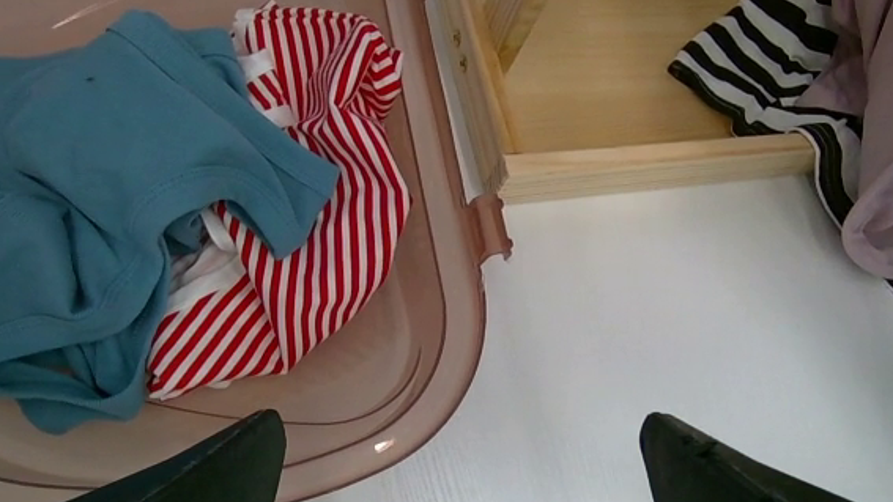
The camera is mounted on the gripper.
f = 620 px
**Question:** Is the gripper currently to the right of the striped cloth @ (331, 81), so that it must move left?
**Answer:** Yes.

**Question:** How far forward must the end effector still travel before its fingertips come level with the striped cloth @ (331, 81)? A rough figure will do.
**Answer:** Looks like 10 inches.

